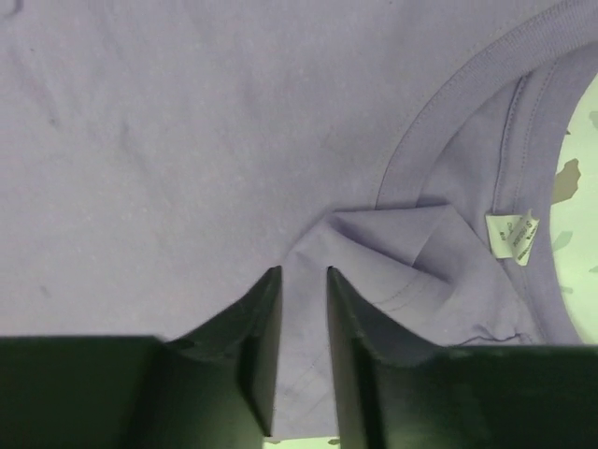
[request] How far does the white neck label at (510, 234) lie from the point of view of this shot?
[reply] about 18.6 cm
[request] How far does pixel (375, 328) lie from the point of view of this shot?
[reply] about 8.4 cm
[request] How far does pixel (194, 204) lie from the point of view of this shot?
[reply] about 21.3 cm
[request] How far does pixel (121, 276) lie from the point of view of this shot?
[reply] about 24.7 cm
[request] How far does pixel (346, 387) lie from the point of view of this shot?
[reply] about 8.7 cm
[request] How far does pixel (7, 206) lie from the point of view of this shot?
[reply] about 24.0 cm
